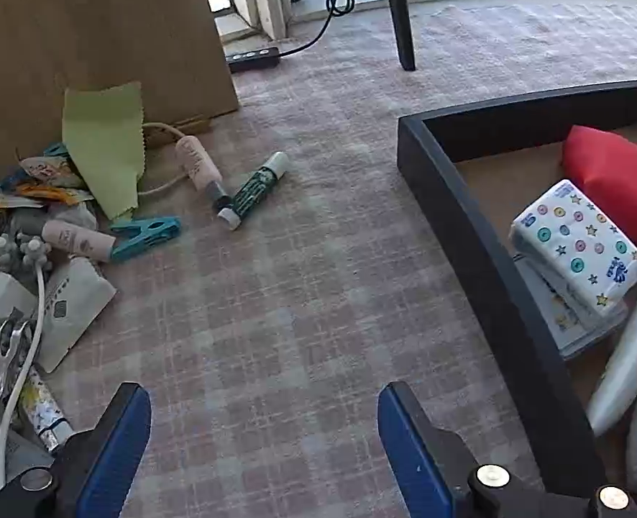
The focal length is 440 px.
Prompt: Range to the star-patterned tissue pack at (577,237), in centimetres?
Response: 21.4 cm

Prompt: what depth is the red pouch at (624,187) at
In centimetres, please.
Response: 23.7 cm

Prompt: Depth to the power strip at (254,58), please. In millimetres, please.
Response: 403 mm

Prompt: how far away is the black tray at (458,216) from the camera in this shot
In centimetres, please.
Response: 24.8 cm

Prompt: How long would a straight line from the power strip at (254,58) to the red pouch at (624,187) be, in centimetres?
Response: 34.5 cm

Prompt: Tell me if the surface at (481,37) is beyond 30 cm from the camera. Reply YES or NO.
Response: YES

